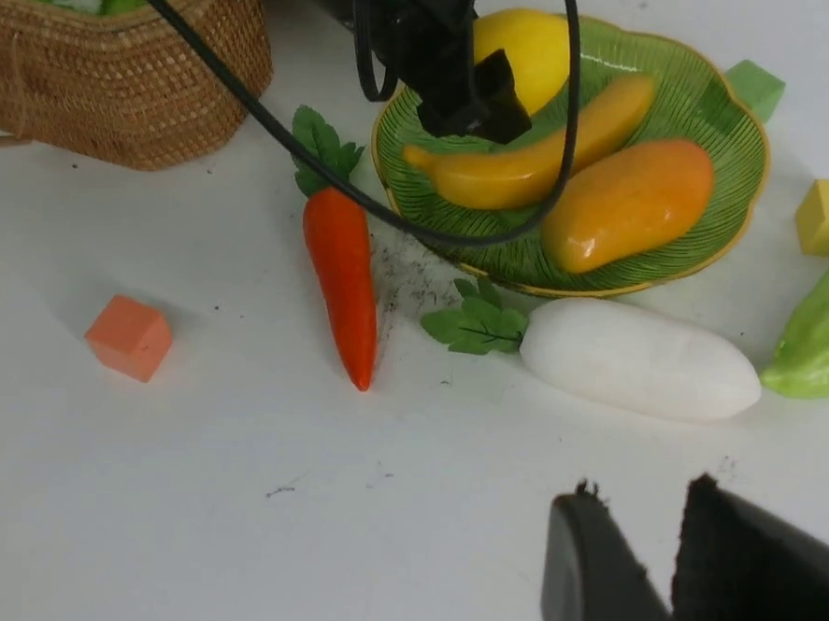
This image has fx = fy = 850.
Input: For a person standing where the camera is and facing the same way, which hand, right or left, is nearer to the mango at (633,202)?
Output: right
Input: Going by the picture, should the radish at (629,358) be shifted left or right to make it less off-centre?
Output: left
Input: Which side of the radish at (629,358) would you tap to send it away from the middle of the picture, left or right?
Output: left
